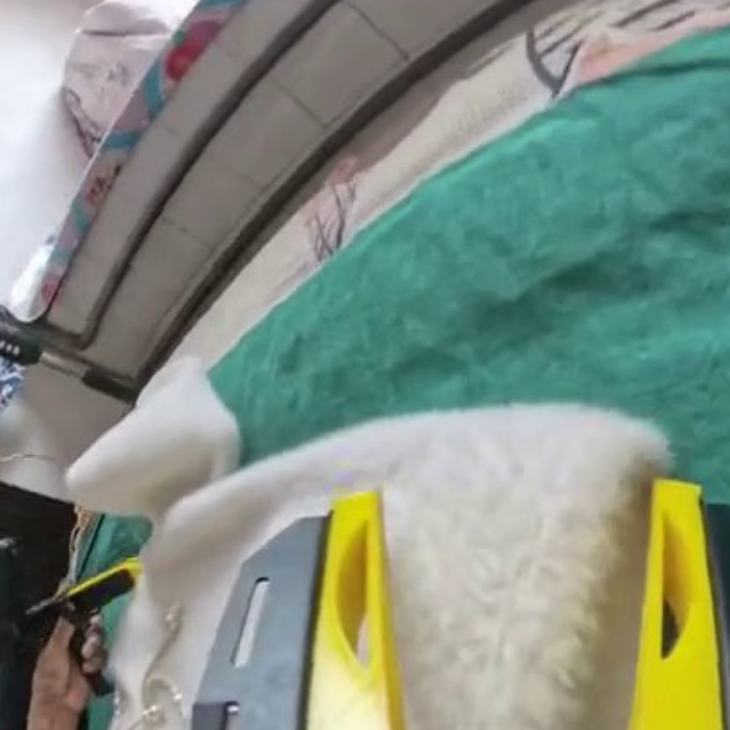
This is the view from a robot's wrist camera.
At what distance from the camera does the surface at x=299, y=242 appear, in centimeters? 67.6
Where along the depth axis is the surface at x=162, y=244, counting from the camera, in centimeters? 145.2
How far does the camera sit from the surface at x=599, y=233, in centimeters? 25.0
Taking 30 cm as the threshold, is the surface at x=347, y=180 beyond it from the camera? yes
